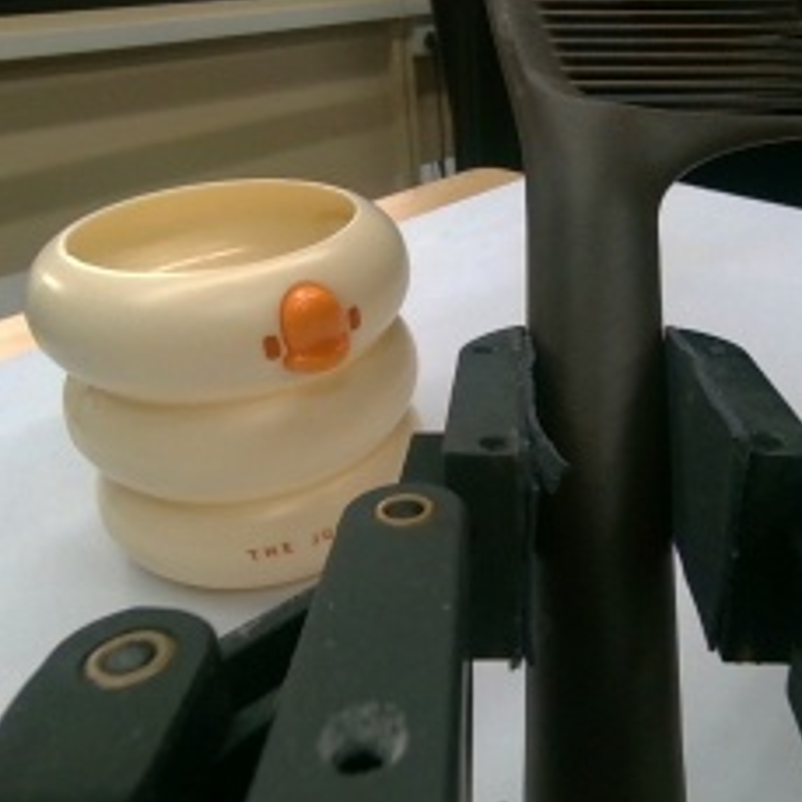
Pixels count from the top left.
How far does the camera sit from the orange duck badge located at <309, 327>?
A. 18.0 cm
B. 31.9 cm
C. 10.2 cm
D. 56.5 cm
A.

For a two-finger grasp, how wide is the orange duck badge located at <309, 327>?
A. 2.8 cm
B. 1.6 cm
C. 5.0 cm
B.

